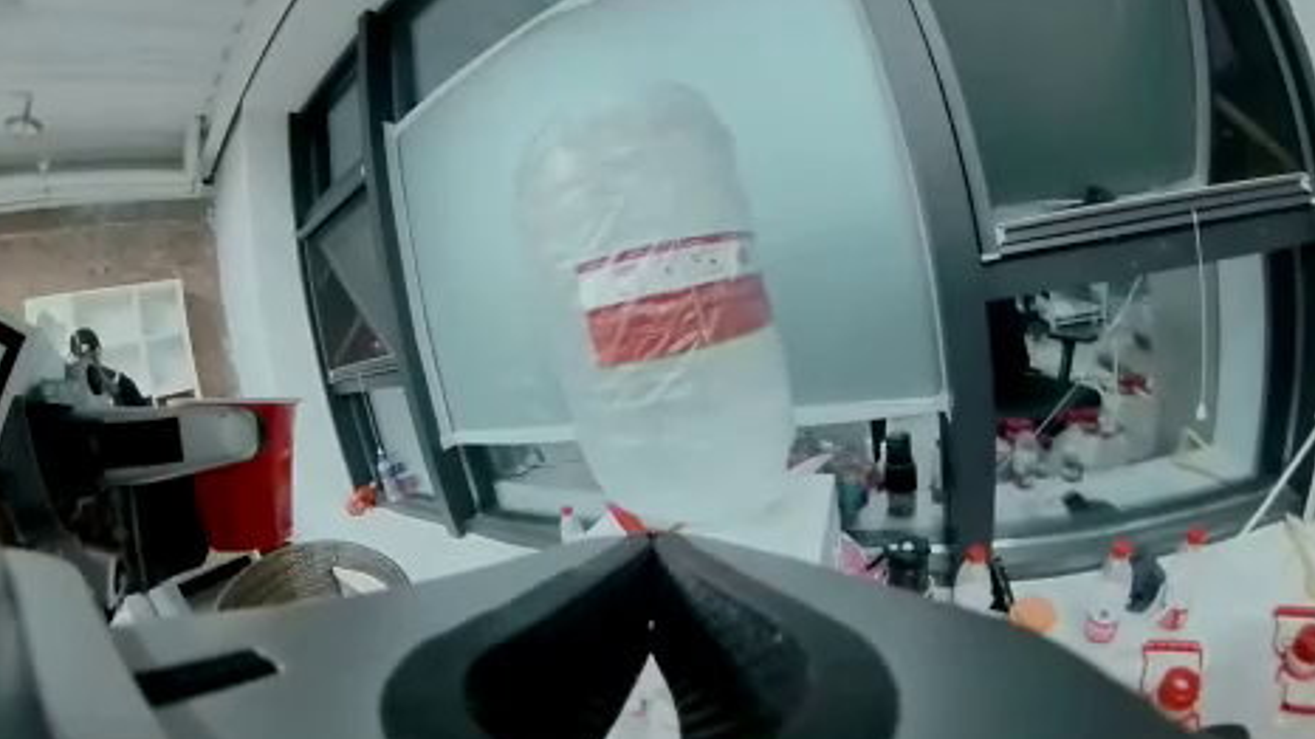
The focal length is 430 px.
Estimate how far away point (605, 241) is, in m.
0.375
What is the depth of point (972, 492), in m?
0.681
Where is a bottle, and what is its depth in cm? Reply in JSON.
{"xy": [630, 204], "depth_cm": 36.6}
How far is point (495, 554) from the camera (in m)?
1.365
